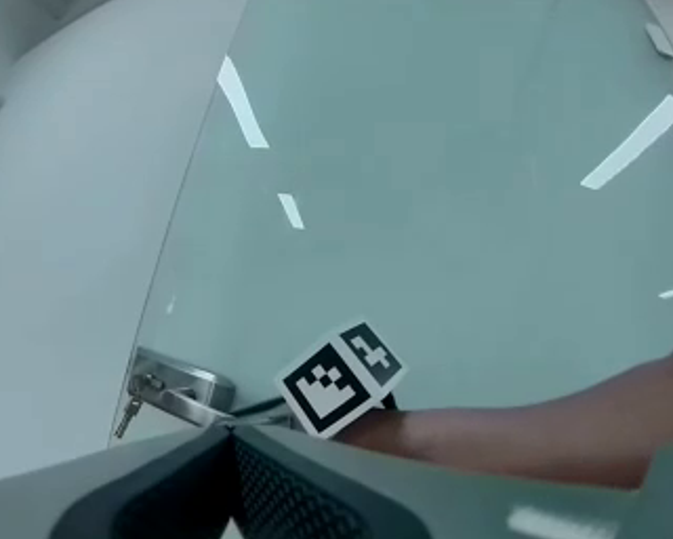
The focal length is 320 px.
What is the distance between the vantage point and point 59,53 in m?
0.969

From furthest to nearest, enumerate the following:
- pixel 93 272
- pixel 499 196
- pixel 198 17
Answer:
pixel 198 17 > pixel 93 272 > pixel 499 196

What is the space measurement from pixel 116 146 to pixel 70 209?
8.12 inches

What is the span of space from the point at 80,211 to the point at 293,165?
1.814 ft

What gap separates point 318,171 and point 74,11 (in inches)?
103.95

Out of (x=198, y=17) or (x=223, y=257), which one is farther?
(x=198, y=17)

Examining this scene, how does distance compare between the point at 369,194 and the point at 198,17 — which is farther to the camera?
the point at 198,17

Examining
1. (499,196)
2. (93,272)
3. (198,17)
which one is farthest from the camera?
(198,17)

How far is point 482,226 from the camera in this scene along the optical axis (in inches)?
15.99

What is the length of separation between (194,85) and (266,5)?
24.4cm

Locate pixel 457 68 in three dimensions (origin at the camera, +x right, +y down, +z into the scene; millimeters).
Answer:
(206, -304, 468)

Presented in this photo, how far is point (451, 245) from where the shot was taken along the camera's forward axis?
405 mm

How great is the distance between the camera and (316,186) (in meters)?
0.445

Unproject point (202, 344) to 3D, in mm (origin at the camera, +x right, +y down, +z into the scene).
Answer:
(-178, 106, 405)

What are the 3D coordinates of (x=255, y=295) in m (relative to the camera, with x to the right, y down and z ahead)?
(-0.106, 0.036, 0.415)

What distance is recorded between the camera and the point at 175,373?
0.378m

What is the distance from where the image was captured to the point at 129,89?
67.7cm

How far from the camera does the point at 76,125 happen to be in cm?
70.2

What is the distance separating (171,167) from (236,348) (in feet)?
1.289

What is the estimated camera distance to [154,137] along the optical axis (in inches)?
23.11

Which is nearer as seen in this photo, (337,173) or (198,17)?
(337,173)

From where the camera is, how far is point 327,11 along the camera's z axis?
0.539 meters

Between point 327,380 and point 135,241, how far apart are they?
47.8cm
